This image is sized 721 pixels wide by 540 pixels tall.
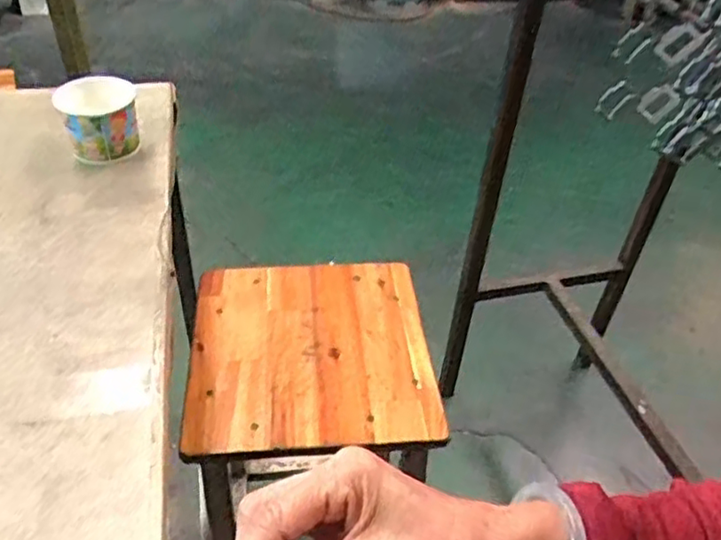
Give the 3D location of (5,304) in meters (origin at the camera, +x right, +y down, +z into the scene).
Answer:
(-0.335, 0.032, 0.619)

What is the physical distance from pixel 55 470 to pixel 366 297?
1.494ft

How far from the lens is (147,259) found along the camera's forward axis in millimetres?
673

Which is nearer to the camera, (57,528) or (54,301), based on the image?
(57,528)

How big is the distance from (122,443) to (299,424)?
0.796 ft

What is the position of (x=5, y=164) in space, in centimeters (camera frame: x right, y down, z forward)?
(-42.8, -12.7, 79.0)

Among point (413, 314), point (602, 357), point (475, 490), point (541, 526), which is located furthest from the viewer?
point (475, 490)

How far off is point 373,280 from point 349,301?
52mm

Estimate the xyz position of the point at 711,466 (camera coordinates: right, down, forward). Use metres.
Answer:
(0.838, 0.469, 1.561)

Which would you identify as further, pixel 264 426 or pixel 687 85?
pixel 687 85

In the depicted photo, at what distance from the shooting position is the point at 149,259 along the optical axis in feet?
2.21

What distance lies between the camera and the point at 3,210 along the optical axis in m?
0.73

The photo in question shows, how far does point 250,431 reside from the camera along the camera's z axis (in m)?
0.71

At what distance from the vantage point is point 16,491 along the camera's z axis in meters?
0.48

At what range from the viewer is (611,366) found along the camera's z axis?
1.23 meters

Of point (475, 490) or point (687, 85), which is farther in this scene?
point (475, 490)

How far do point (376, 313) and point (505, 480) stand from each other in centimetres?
81.1

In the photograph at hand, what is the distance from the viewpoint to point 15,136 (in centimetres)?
83.2

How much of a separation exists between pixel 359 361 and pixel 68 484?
38.1 centimetres

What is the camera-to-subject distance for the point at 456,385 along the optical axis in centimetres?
156.3

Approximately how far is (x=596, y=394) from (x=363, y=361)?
94.2 centimetres

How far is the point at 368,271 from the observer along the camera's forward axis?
91.0 centimetres

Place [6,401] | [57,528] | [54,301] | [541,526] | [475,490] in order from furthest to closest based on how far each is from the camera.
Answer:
1. [475,490]
2. [54,301]
3. [6,401]
4. [57,528]
5. [541,526]
